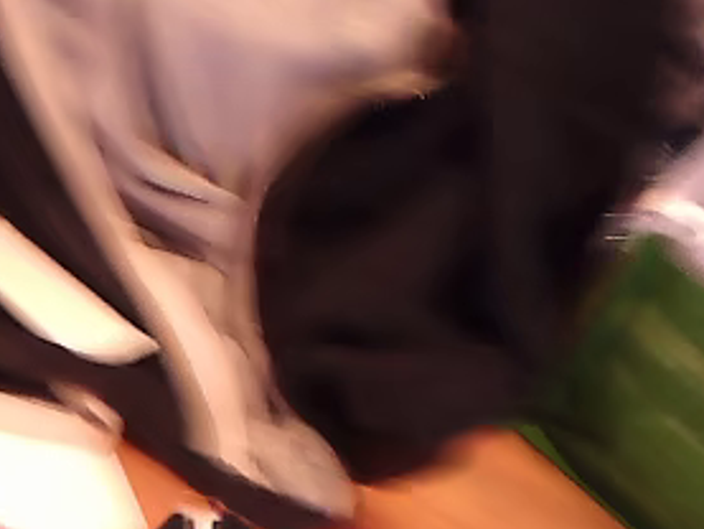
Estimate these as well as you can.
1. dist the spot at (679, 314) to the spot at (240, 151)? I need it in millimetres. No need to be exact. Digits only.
166
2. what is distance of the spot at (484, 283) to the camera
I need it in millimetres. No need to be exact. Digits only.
418
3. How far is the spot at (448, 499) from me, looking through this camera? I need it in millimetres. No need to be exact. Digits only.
468
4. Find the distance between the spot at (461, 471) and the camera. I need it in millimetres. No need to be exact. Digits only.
478
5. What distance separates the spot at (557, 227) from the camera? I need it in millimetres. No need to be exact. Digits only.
434
